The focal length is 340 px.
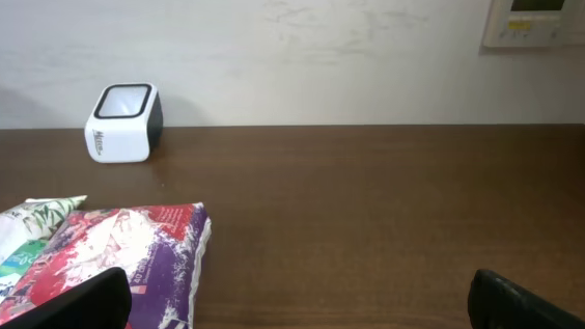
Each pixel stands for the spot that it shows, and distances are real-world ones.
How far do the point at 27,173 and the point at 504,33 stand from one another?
778 millimetres

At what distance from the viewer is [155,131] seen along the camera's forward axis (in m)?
0.54

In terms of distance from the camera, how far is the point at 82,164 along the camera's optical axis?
51.2 cm

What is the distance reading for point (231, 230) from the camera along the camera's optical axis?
0.38 metres

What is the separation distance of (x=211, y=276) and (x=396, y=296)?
17.2 centimetres

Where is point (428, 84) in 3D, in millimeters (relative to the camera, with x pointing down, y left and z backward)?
(-144, -246, -603)

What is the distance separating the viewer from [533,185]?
455 millimetres

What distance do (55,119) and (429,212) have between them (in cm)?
66.3

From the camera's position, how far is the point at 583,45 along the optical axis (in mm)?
570

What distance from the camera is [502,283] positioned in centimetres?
8.0

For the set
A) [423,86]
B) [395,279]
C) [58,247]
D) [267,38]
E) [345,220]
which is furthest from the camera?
[423,86]

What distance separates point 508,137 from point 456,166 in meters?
0.17

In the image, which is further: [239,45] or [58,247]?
[239,45]

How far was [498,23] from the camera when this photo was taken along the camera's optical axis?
1.791ft

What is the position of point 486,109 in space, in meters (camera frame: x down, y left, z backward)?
(-0.103, -0.366, -0.627)

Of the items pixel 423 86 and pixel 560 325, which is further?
pixel 423 86

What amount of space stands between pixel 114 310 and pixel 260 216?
0.31 m

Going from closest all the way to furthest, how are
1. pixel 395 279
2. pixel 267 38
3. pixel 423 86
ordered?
pixel 395 279
pixel 267 38
pixel 423 86

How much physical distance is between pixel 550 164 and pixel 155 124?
0.62 metres

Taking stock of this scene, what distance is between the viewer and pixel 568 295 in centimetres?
29.7

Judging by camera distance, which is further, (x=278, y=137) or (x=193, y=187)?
(x=278, y=137)

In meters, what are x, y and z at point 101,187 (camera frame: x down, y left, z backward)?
(0.031, 0.260, -0.456)

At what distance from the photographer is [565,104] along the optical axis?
624 millimetres
